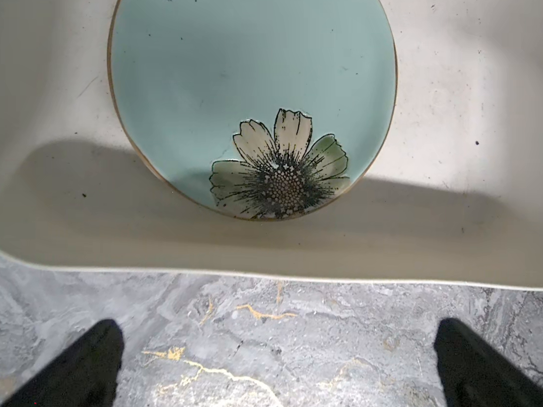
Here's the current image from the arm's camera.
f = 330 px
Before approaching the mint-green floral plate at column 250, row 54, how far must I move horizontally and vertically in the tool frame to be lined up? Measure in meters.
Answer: 0.020 m left, then 0.042 m up
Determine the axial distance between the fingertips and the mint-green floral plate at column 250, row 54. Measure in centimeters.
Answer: ~17.7 cm
